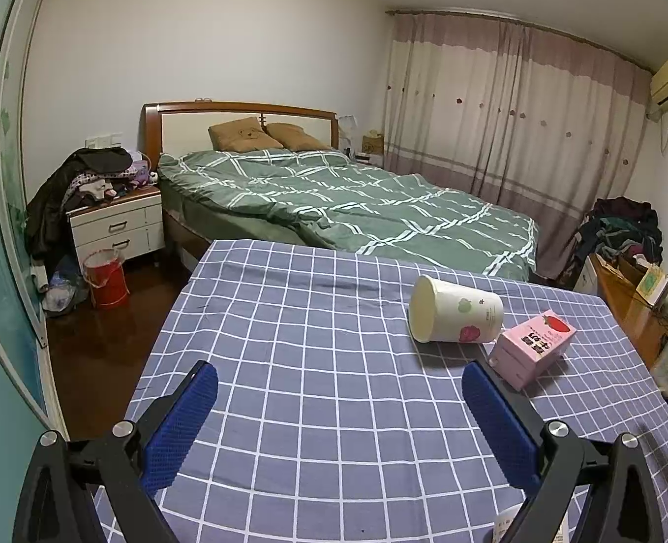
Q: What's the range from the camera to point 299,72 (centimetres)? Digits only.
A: 232.3
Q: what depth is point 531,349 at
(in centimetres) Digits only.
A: 23.2
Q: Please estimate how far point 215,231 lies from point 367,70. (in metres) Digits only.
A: 2.832
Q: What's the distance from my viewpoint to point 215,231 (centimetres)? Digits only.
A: 126.8
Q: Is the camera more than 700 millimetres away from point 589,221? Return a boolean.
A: true
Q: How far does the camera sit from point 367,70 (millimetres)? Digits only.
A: 2899
